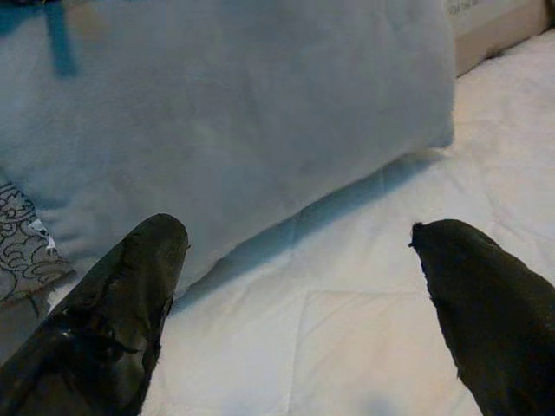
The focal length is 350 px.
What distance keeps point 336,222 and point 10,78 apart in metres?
0.249

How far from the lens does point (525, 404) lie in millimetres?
61

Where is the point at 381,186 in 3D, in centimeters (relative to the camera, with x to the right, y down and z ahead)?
(10.2, -1.7, 33.9)

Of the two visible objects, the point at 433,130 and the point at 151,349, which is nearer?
the point at 151,349

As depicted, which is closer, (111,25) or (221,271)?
(111,25)

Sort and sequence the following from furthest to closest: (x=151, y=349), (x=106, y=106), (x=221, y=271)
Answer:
1. (x=221, y=271)
2. (x=106, y=106)
3. (x=151, y=349)

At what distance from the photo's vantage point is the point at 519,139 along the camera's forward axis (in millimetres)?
388

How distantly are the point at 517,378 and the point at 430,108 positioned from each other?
28.6cm

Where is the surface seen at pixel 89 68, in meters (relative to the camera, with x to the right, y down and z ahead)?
(-0.107, -0.078, 0.198)

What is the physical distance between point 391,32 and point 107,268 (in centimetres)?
28.1

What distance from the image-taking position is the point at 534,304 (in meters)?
0.062

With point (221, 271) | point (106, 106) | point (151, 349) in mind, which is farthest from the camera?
point (221, 271)

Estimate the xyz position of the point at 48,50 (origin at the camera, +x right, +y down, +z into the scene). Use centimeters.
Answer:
(-12.6, -8.5, 19.1)

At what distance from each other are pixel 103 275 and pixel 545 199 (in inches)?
14.80

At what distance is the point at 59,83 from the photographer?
0.195 m

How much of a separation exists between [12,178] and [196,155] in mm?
106

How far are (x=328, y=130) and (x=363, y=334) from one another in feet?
0.469

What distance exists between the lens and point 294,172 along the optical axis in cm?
25.0

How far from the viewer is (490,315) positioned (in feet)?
0.229

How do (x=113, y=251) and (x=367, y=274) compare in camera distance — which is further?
(x=367, y=274)

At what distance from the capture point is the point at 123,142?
204mm

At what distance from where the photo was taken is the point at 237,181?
0.771 feet

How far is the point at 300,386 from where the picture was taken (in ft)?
0.690
